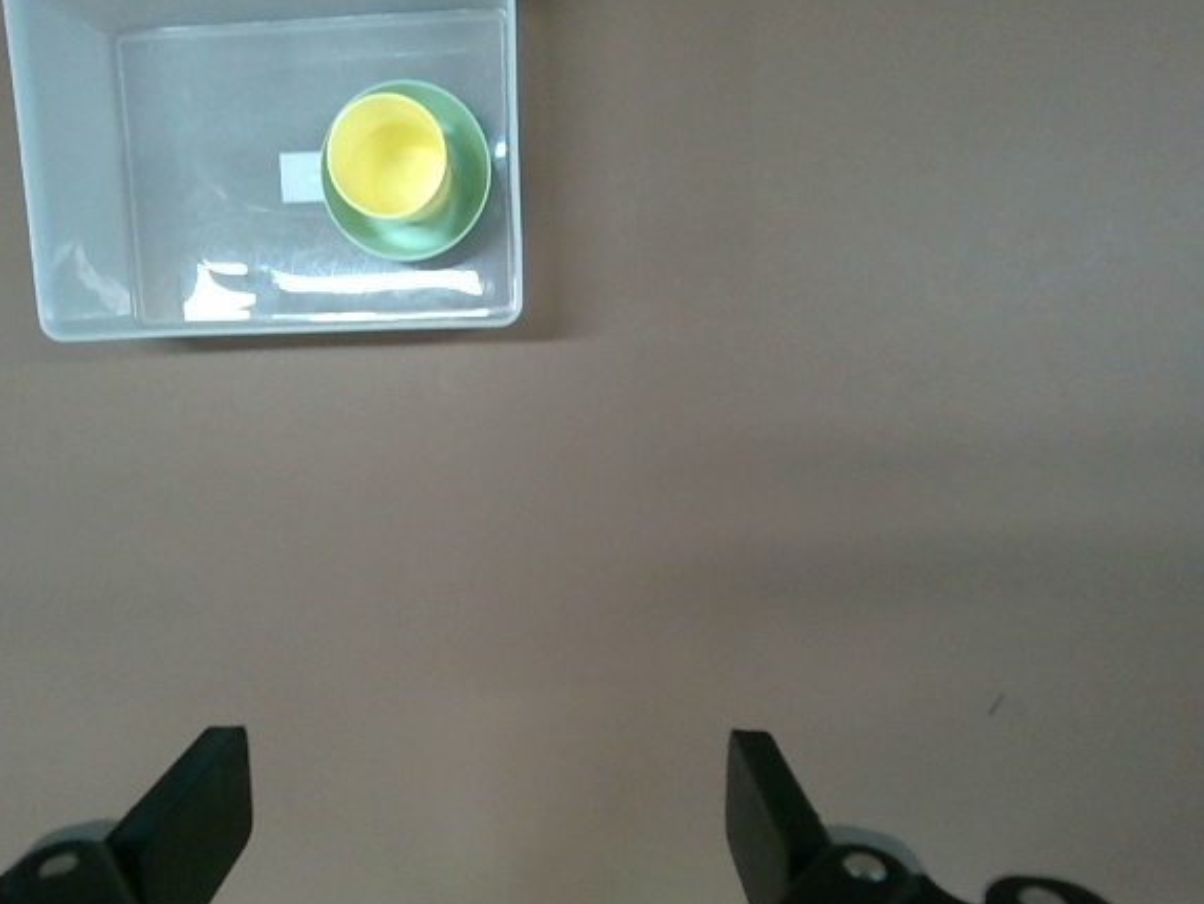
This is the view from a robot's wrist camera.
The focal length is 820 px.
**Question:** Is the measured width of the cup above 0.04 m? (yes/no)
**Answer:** yes

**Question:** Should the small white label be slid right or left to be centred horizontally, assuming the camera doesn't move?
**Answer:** right

